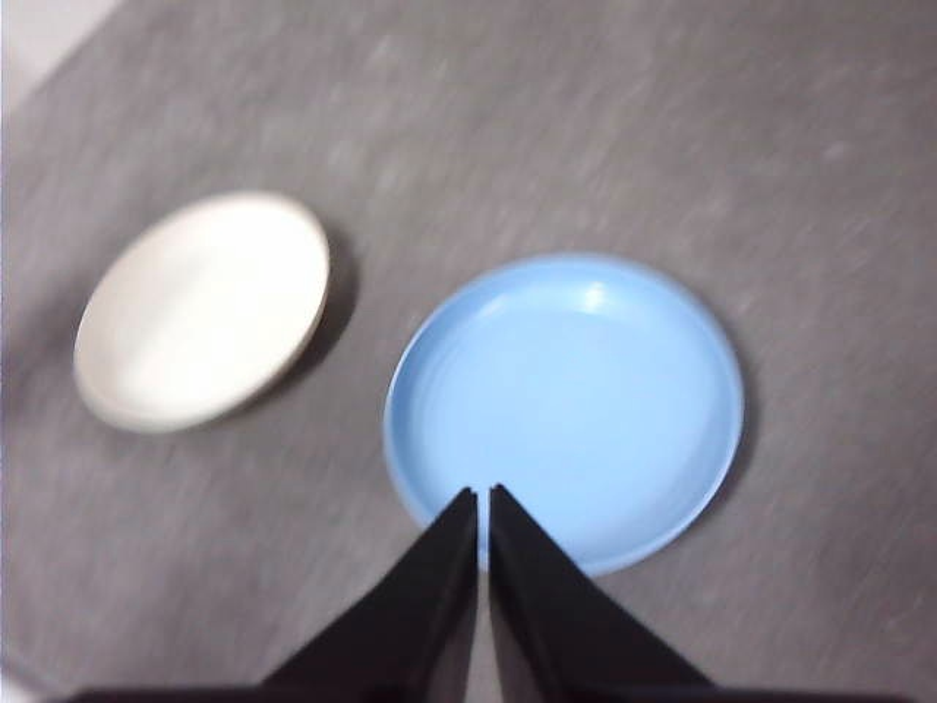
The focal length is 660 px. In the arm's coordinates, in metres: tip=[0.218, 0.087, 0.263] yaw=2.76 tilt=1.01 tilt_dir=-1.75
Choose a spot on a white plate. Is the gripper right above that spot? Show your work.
White plate: at (204, 308)
Spot straight below the gripper: (626, 692)
Offset right in the image ~ -0.281 m
Offset up in the image ~ 0.263 m
Image right, in the arm's axes = (cos(yaw), sin(yaw)) = (cos(2.76), sin(2.76)) = (-0.928, 0.372)
Image up, in the arm's axes = (-sin(yaw), cos(yaw)) = (-0.372, -0.928)
Move = offset right * image right + offset up * image up = -0.281 * (-0.928, 0.372) + 0.263 * (-0.372, -0.928) = (0.163, -0.349) m
Goal = tip + move = (0.218, 0.087) + (0.163, -0.349) = (0.381, -0.262) m
Length of the move = sqrt(0.163**2 + (-0.349)**2) = 0.385 m
Lined up (within 0.02 m)? 0.385 >= 0.02, so no
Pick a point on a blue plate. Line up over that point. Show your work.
Blue plate: at (564, 409)
Spot straight below the gripper: (626, 692)
Offset right in the image ~ -0.017 m
Offset up in the image ~ 0.148 m
Image right, in the arm's axes = (cos(yaw), sin(yaw)) = (cos(2.76), sin(2.76)) = (-0.928, 0.372)
Image up, in the arm's axes = (-sin(yaw), cos(yaw)) = (-0.372, -0.928)
Move = offset right * image right + offset up * image up = -0.017 * (-0.928, 0.372) + 0.148 * (-0.372, -0.928) = (-0.039, -0.144) m
Goal = tip + move = (0.218, 0.087) + (-0.039, -0.144) = (0.179, -0.057) m
Length of the move = sqrt((-0.039)**2 + (-0.144)**2) = 0.149 m
Lined up already (within 0.02 m)? 0.149 >= 0.02, so no
